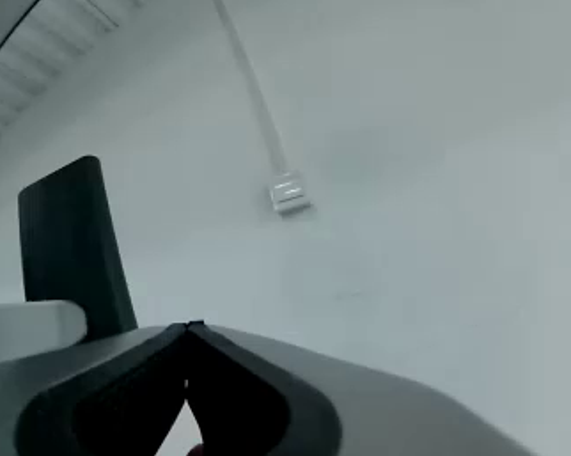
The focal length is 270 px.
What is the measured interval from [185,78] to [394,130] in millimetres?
725

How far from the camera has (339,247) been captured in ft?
2.19

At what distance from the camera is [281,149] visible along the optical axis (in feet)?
2.38

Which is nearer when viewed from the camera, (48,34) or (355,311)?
(355,311)

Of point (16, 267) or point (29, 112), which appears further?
point (29, 112)

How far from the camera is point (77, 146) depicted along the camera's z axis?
93.7cm

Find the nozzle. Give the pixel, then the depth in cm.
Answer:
(75, 245), 12.9 cm

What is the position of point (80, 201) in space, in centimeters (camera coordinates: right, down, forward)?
(-13.0, -1.4, 13.8)

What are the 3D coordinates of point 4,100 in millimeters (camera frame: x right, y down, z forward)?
(-1858, -846, 1009)

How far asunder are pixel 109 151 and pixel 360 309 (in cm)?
102.3

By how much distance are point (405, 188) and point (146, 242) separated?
0.75m

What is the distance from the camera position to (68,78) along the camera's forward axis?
106.1 centimetres

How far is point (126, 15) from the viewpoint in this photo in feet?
3.27

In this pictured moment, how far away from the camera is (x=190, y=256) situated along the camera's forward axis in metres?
0.74

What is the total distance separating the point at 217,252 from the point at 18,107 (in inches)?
75.90

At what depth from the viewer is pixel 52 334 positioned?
0.09 metres

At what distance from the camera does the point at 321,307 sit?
0.65m

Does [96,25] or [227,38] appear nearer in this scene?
[227,38]
